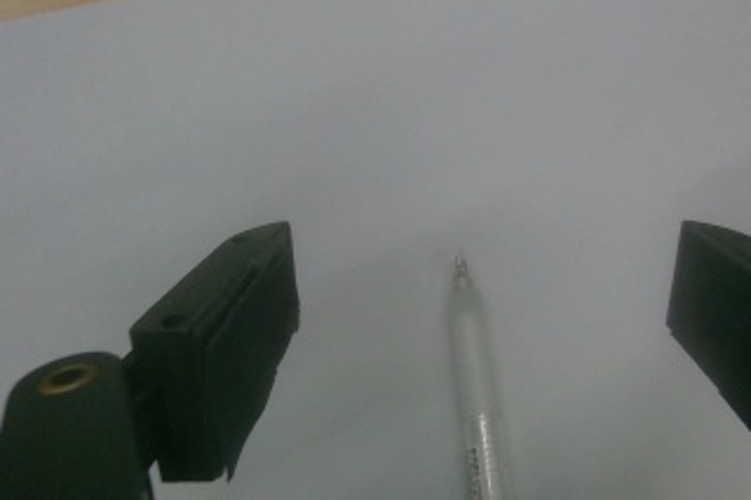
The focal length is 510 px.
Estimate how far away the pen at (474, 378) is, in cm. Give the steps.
True size ≈ 1.2 cm
Endpoints: (455, 381), (494, 376)
Apparent size = √((494 - 455)² + (381 - 376)²) = 39 px
Depth = focal length · true size / apparent size = 510 · 1.2 / 39 = 15.7 cm
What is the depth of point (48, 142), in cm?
19.0
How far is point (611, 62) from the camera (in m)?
0.233
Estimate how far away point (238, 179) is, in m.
0.188
